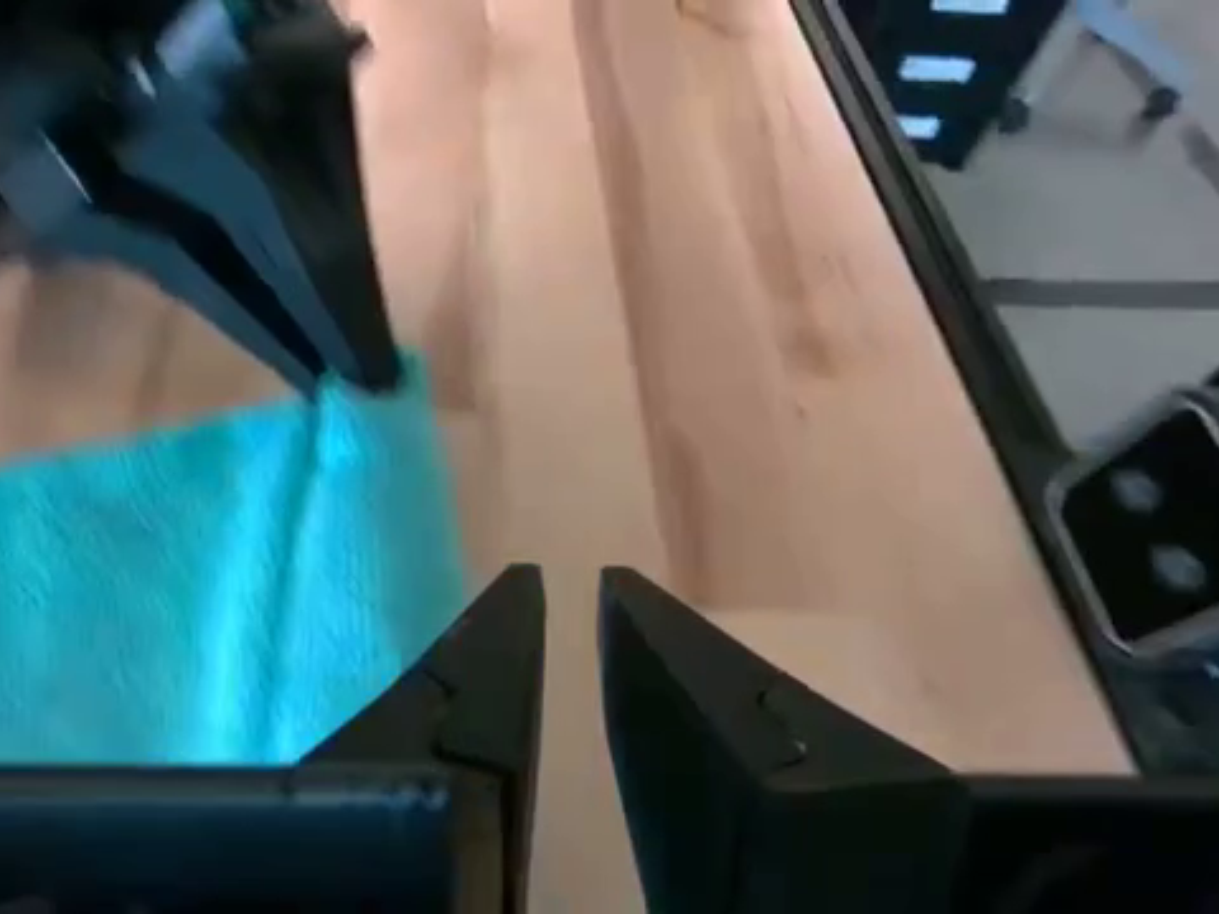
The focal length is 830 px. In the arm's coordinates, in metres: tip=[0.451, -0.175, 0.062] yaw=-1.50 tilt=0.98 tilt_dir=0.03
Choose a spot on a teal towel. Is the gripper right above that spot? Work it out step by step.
Teal towel: at (143, 600)
Where the gripper would land: (542, 766)
Gap right in the image: about -0.088 m
Gap up in the image: about 0.033 m
Image right, in the arm's axes = (cos(yaw), sin(yaw)) = (cos(-1.50), sin(-1.50)) = (0.071, -0.997)
Image up, in the arm's axes = (-sin(yaw), cos(yaw)) = (0.997, 0.071)
Move = gap right * image right + gap up * image up = -0.088 * (0.071, -0.997) + 0.033 * (0.997, 0.071) = (0.027, 0.090) m
Goal = tip + move = (0.451, -0.175) + (0.027, 0.090) = (0.478, -0.085) m
Distance to move = sqrt(0.027^2 + 0.090^2) = 0.094 m
Lined up (within 0.02 m)? 0.094 >= 0.02, so no
